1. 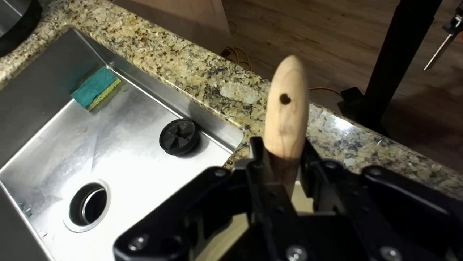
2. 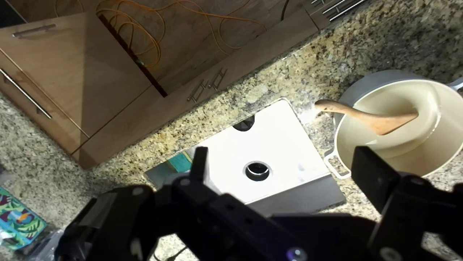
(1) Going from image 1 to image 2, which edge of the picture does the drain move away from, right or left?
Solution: Left.
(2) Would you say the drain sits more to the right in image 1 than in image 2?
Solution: No.
